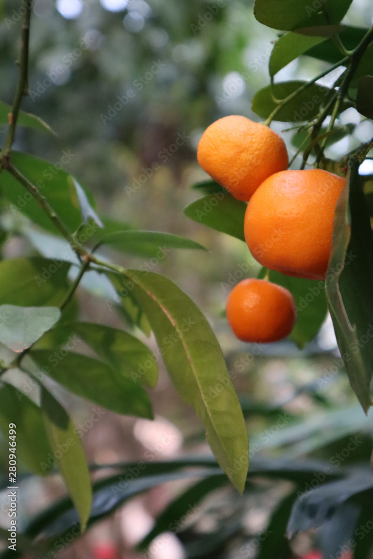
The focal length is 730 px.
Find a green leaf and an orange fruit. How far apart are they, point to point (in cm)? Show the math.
Green leaf: pixel (196, 367), depth ≈ 34.2 cm
Orange fruit: pixel (293, 221), depth ≈ 31.2 cm
Offset across the image ≈ 7.7 cm
Depth offset = 34.2 − 31.2 = 3.0 cm
Straight-line distance = √(offset across the image² + depth offset²) = √(7.7² + 3.0²) = 8.3 cm
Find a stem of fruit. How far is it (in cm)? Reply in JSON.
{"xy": [302, 90], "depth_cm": 33.9}
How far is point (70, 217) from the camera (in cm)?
45.5
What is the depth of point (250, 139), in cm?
33.2
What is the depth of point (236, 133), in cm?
33.4
